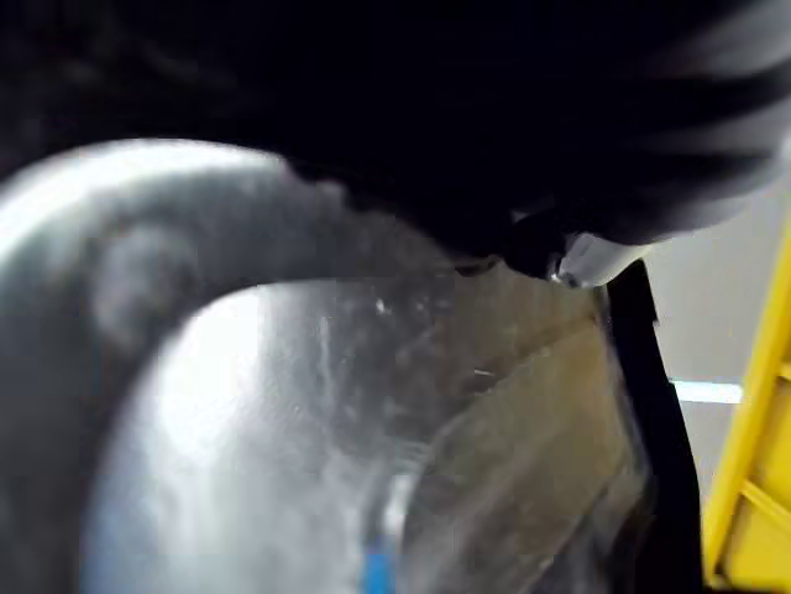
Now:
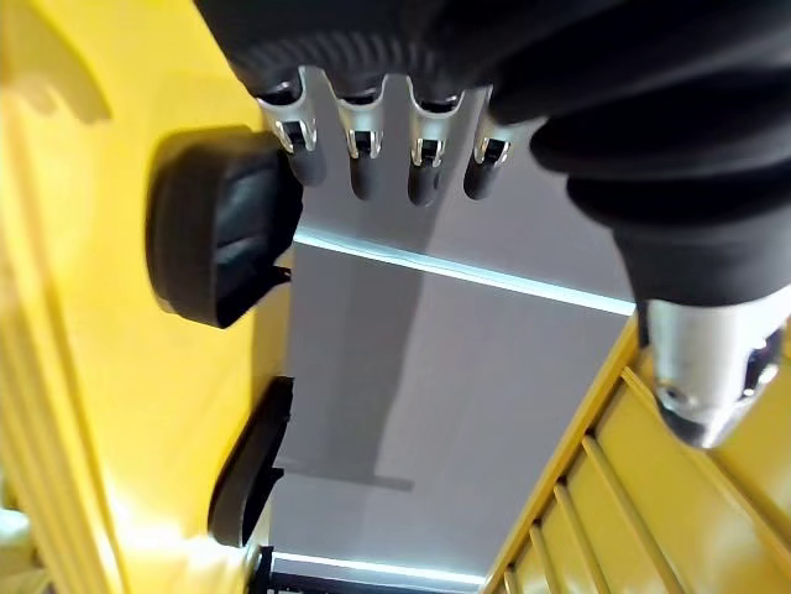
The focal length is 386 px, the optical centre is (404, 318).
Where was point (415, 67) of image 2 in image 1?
on the gripper
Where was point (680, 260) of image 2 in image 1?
on the gripper
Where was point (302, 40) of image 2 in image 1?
on the gripper
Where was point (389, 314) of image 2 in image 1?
hidden
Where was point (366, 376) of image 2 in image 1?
hidden
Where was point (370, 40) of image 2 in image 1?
on the gripper
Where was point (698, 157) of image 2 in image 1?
on the gripper
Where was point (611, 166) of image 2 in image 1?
on the gripper
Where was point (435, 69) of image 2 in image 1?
on the gripper
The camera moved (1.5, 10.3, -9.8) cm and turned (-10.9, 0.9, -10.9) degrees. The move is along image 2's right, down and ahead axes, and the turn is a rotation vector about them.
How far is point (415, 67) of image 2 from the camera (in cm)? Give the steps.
In image 1: it moves with the camera, so can't triangulate
Estimated depth ≈ 6.2 cm
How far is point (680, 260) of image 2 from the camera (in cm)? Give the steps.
In image 1: it moves with the camera, so can't triangulate
Estimated depth ≈ 6.8 cm
